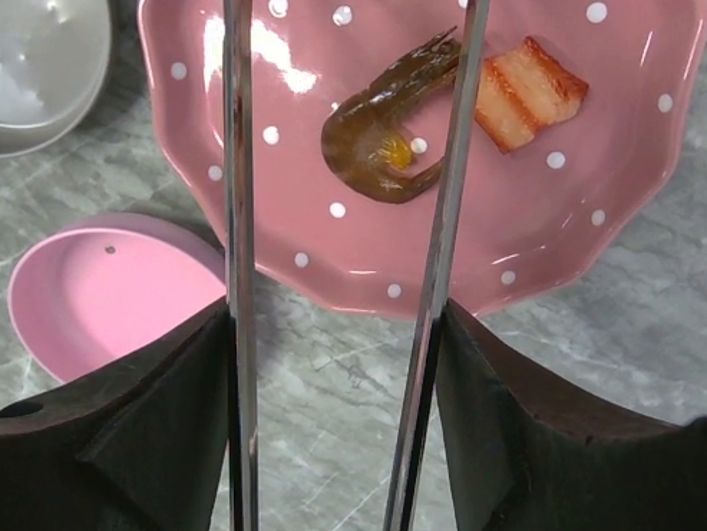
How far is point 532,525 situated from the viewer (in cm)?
6.7

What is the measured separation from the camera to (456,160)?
145mm

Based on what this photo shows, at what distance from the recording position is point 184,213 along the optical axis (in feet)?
0.871

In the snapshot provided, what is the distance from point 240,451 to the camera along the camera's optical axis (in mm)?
124

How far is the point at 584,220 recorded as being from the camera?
210mm

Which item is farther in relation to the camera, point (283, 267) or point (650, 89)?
point (283, 267)

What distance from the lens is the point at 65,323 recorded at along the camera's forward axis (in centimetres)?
28.5

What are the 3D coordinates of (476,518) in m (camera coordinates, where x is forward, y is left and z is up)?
(0.097, -0.021, -0.043)

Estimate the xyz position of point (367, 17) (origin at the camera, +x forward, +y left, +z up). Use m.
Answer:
(0.201, -0.005, 0.090)

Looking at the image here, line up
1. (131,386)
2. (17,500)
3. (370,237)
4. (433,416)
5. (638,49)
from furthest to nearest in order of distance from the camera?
(433,416)
(370,237)
(638,49)
(131,386)
(17,500)

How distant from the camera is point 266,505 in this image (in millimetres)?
342

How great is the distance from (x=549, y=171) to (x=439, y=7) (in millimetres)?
72

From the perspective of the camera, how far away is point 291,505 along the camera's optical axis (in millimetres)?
337

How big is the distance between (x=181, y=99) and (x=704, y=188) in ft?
0.678

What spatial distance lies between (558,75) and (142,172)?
7.27 inches

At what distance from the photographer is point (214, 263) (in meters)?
0.245

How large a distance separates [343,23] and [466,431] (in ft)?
0.515

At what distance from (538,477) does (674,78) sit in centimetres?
16.4

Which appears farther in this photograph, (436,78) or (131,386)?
(436,78)

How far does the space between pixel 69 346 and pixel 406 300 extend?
0.576 ft

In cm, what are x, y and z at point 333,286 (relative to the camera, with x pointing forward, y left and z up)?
(24.3, 0.9, -0.9)

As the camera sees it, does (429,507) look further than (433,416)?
Yes

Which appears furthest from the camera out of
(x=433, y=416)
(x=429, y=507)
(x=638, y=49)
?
(x=429, y=507)
